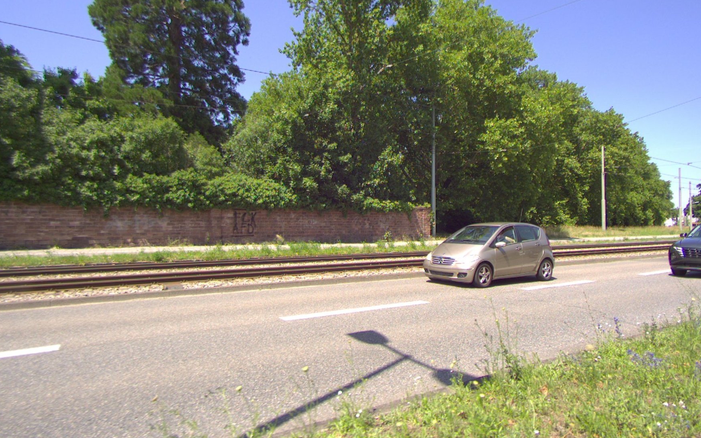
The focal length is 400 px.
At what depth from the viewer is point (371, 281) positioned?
31.8 ft

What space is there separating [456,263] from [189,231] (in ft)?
49.7

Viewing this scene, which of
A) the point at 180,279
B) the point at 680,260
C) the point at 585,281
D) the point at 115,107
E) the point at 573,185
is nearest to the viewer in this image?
the point at 180,279

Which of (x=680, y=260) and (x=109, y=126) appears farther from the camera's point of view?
(x=109, y=126)

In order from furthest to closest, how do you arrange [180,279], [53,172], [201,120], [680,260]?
[201,120], [53,172], [680,260], [180,279]

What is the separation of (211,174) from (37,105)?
320 inches

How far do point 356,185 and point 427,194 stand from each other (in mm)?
9756

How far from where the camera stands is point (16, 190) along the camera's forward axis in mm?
16817

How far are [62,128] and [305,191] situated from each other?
1219 cm

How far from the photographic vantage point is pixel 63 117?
18330mm

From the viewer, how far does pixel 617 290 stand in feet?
27.5

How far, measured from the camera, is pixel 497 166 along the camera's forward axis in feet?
95.8

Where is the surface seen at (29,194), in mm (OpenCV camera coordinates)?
(-14109, -1052, 17226)

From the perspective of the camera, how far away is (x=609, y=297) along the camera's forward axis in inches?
302

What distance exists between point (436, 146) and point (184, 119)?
60.8ft

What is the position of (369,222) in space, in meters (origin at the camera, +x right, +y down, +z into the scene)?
(1.29, 0.19, 26.41)

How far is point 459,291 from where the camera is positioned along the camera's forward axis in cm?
833

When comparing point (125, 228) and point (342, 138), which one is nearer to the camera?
point (125, 228)

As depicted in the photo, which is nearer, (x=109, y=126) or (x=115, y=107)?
(x=109, y=126)

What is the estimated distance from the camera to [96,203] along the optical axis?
61.3 feet

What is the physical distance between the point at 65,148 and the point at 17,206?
311cm

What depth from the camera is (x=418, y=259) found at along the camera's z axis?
44.3 feet

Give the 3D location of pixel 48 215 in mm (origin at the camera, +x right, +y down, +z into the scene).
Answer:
(-13734, -156, 17809)
